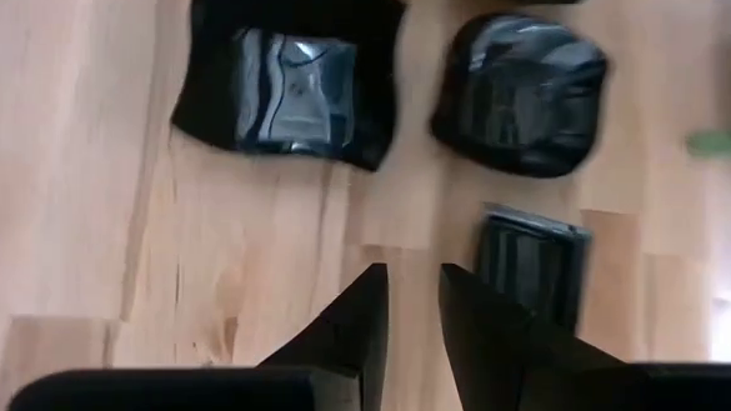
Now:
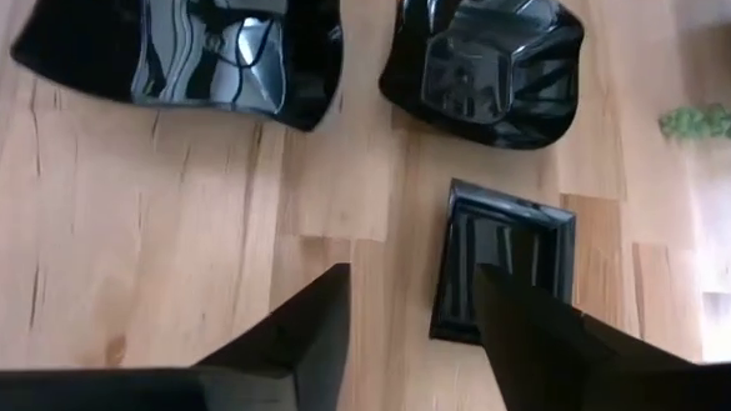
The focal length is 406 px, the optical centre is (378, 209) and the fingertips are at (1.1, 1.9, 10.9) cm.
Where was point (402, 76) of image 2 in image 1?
[449, 117]
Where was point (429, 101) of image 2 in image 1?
[469, 137]
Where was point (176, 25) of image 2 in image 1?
[268, 82]
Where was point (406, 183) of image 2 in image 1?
[447, 202]
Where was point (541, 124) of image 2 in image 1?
[563, 154]
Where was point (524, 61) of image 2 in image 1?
[551, 102]
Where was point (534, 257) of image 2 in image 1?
[555, 266]
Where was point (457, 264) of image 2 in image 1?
[486, 269]
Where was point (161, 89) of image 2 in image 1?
[258, 132]
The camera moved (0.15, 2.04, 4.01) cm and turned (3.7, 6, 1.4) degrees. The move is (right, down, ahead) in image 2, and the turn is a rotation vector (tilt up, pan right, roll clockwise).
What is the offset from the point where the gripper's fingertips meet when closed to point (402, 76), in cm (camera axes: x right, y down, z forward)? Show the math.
Match in image 1: (449, 117)
Lens distortion: small
Corrected for the turn = (449, 117) rotated by (-3.7, -6, -1.4) degrees = (403, 144)
Parallax in y = 144 - 76 = 68 px
Pixels from centre = 144 - 209 = -65 px
Depth = (focal length * move down - pixels from centre * move ahead) / parallax = (406 * 2.04 - (-65) * 4.01) / 68 = (828.24 - (-260.65)) / 68 = 1088.89 / 68 = 16.0 cm
Right of the camera = (x - centre x) * depth / focal length = (402 - 378) * 16.0 / 406 = 0.9 cm
Down from the camera = (y - centre y) * depth / focal length = (76 - 209) * 16.0 / 406 = -5.2 cm
From the fingertips = (right, down, depth) - fingertips = (0.9, -5.2, 16.0) - (1.1, 1.9, 10.9) = (-0.2, -7.1, 5.1) cm
Between the fingers? no
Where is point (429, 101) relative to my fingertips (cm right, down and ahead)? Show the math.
Match in image 1: (469, 137)
Lens distortion: small
Corrected for the turn = (469, 137) rotated by (-3.7, -6, -1.4) degrees = (423, 163)
Parallax in y = 163 - 101 = 62 px
Pixels from centre = 163 - 209 = -46 px
Depth = (focal length * move down - pixels from centre * move ahead) / parallax = (406 * 2.04 - (-46) * 4.01) / 62 = (828.24 - (-184.46)) / 62 = 1012.7 / 62 = 16.3 cm
Right of the camera = (x - centre x) * depth / focal length = (429 - 378) * 16.3 / 406 = 2.0 cm
Down from the camera = (y - centre y) * depth / focal length = (101 - 209) * 16.3 / 406 = -4.3 cm
From the fingertips = (right, down, depth) - fingertips = (2.0, -4.3, 16.3) - (1.1, 1.9, 10.9) = (0.9, -6.2, 5.4) cm
Between the fingers? no
